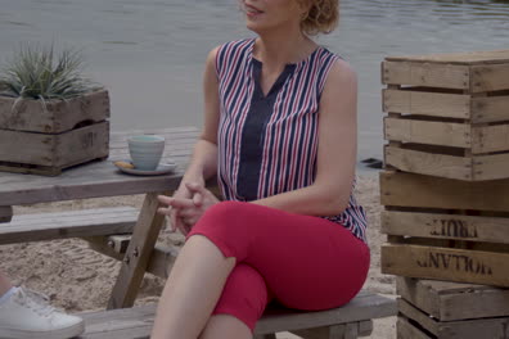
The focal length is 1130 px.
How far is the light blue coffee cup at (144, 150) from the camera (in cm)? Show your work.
Endpoints: (128, 147), (164, 147)
Actual size ≈ 12.4 cm
Apparent size = 164 - 128 = 36 px
Distance from the camera = focal length * actual size / apparent size = 1130 * 12.4 / 36 = 389.2 cm
